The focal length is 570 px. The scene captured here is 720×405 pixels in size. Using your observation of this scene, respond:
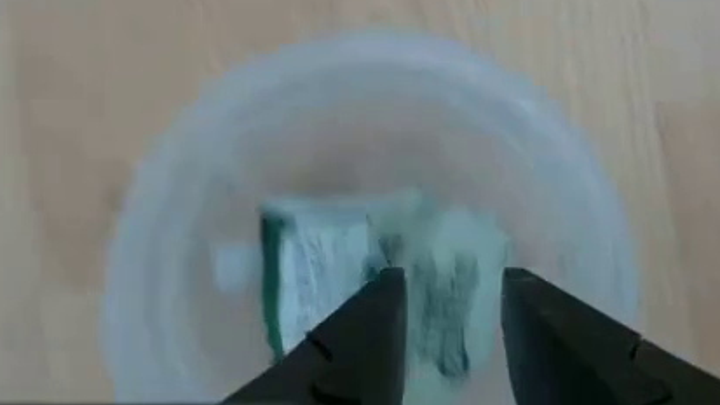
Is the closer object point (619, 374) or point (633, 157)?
point (619, 374)

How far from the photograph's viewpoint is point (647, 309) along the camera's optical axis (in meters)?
0.162

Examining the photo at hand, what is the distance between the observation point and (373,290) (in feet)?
0.307

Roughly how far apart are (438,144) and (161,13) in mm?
91

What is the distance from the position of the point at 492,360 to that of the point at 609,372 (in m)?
0.101

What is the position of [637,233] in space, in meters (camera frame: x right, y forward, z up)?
(0.083, 0.163, -0.009)

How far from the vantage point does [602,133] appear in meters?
0.164

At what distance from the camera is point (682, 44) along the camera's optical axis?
6.47 inches

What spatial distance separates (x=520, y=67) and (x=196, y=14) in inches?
3.85

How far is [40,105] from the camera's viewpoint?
0.169 m

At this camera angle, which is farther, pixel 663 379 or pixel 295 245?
pixel 295 245

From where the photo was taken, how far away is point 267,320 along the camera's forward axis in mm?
162

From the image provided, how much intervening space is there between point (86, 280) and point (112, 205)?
0.89 inches

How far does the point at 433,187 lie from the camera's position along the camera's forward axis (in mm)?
165

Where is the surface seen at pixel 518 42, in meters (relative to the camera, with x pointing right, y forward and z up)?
(0.048, 0.166, 0.048)

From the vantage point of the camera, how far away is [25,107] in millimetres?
169
